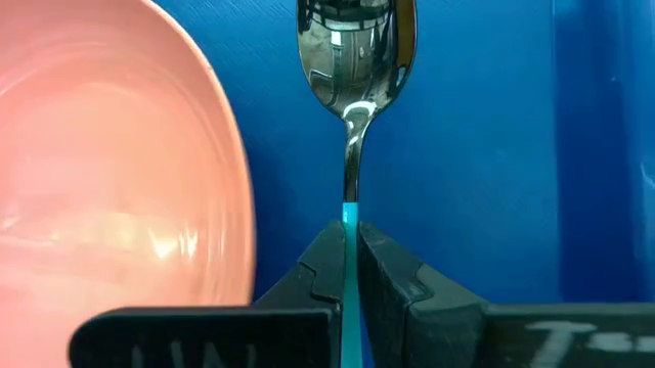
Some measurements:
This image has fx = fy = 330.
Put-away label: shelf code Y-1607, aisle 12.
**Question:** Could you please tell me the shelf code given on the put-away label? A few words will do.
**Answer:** Shelf code Y-1607

**Question:** Tell me how far it is between the spoon at (355,61) and the spot at pixel (178,323). Roughly is fine.
**Answer:** 10 cm

**Question:** which is deeper the spot at pixel (472,136) or the spoon at (355,61)
**Answer:** the spot at pixel (472,136)

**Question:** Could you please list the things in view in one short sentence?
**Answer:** There is a spoon with a turquoise handle, a round pinkish-orange dish, a blue surface and black gripper jaws.

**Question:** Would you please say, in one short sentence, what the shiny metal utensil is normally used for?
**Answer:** It is normally used for eating, stirring or scooping food.

**Question:** What's the camera's distance to the spot at pixel (178,323)? Roughly is fine.
**Answer:** 3 cm

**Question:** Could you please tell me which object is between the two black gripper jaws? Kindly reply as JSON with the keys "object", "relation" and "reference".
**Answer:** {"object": "spoon", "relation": "between", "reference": "black gripper jaws"}

